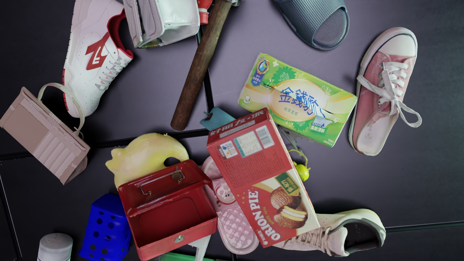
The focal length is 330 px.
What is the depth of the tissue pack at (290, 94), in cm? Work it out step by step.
Opposite edges: (247, 78), (345, 123)
Actual span across the line of sight ≈ 19.0 cm
Apparent span = √((345 - 247)² + (123 - 78)²) = 108 px
Depth = focal length · actual span / apparent span = 330 · 19.0 / 108 = 58.1 cm
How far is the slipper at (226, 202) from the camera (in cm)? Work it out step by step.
Opposite edges: (202, 163), (252, 251)
Actual span across the line of sight ≈ 20.5 cm
Apparent span = √((252 - 202)² + (251 - 163)²) = 101 px
Depth = focal length · actual span / apparent span = 330 · 20.5 / 101 = 67.0 cm
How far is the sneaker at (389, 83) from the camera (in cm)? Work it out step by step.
Opposite edges: (381, 33), (381, 150)
Actual span across the line of sight ≈ 20.9 cm
Apparent span = 150 - 33 = 117 px
Depth = focal length · actual span / apparent span = 330 · 20.9 / 117 = 58.9 cm
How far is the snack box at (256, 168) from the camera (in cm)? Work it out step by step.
Opposite edges: (234, 120), (288, 238)
Actual span across the line of sight ≈ 22.9 cm
Apparent span = √((288 - 234)² + (238 - 120)²) = 130 px
Depth = focal length · actual span / apparent span = 330 · 22.9 / 130 = 58.1 cm
